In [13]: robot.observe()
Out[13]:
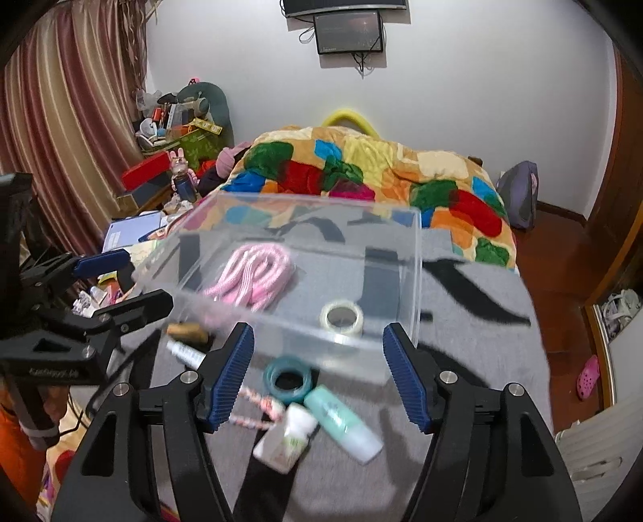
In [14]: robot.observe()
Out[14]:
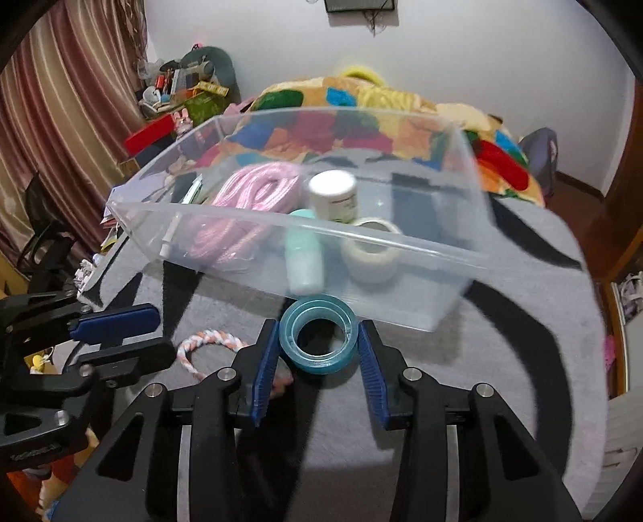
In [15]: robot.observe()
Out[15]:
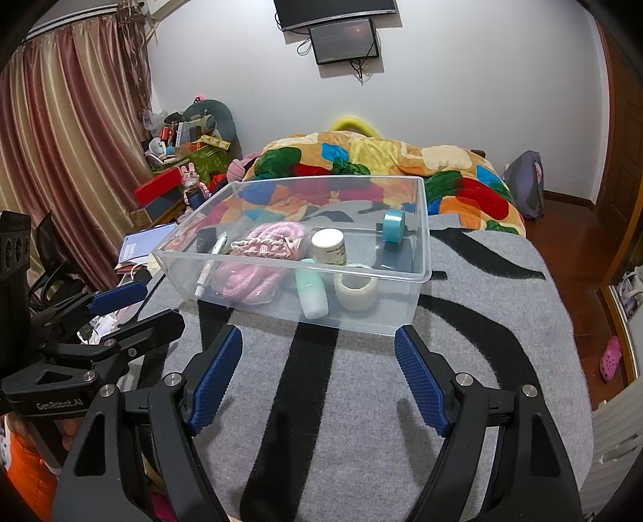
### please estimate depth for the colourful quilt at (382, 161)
0.766 metres

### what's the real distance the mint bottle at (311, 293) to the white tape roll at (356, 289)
0.035 metres

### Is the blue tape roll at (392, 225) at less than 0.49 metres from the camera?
yes

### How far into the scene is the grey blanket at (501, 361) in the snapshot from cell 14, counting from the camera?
0.108 metres

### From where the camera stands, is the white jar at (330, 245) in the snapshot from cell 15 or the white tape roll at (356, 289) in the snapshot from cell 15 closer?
the white tape roll

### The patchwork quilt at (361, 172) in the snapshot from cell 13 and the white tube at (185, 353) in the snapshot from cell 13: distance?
0.731 metres

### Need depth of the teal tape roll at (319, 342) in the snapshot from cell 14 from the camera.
0.138 metres

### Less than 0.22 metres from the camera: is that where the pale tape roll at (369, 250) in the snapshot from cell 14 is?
yes

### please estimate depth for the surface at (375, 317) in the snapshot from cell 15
0.177 metres

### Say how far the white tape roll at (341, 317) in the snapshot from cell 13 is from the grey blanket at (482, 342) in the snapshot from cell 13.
0.142 metres

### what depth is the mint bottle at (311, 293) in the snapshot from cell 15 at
0.179 metres

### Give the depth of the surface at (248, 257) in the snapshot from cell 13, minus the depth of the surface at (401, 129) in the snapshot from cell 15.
-1.131 metres

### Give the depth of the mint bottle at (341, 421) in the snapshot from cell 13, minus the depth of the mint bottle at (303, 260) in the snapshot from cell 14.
0.038 metres

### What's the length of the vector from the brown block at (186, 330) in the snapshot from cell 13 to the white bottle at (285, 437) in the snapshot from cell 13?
0.140 metres

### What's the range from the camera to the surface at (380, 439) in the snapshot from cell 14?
0.099 metres

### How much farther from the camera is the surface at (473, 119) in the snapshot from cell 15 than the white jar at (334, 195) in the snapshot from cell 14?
1.026 metres

